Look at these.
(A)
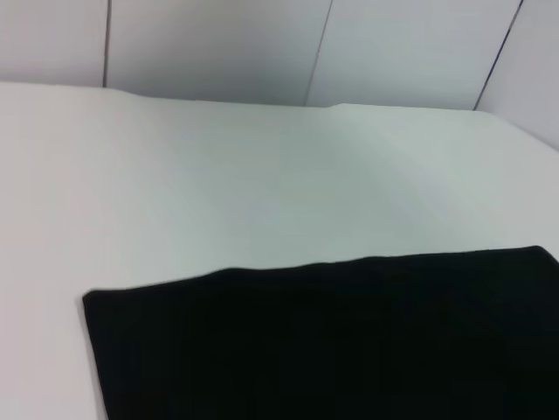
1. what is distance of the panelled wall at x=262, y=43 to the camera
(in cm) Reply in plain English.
Approximately 78.1 cm.
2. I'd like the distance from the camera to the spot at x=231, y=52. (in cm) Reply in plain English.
Around 76.8 cm.
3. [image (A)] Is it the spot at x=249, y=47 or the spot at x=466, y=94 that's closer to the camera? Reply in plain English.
I'd say the spot at x=249, y=47.
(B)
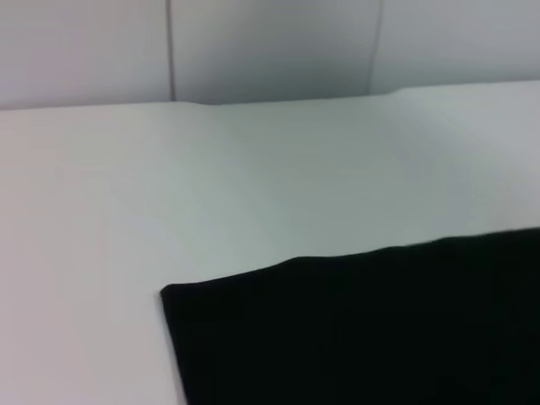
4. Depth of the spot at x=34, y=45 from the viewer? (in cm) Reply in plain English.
Depth: 62.0 cm.
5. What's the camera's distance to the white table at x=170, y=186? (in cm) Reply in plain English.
Roughly 53.9 cm from the viewpoint.
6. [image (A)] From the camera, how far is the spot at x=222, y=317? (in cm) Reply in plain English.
Roughly 41.7 cm from the viewpoint.
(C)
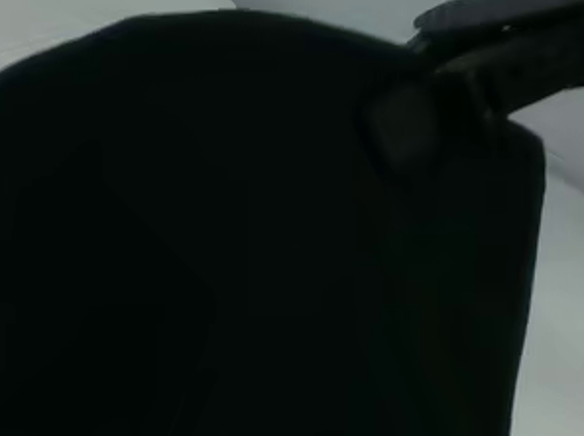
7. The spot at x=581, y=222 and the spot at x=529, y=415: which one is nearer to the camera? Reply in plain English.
The spot at x=529, y=415 is nearer.
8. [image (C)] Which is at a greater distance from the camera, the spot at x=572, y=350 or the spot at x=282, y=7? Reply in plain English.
The spot at x=282, y=7.
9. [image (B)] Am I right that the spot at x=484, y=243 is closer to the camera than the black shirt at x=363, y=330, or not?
No.
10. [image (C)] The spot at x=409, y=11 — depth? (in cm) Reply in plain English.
Close to 85.8 cm.
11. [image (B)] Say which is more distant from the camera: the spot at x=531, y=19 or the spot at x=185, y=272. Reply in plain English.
That would be the spot at x=531, y=19.
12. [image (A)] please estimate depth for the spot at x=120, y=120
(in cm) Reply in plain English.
Around 66.0 cm.
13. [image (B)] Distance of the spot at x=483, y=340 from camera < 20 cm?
No.
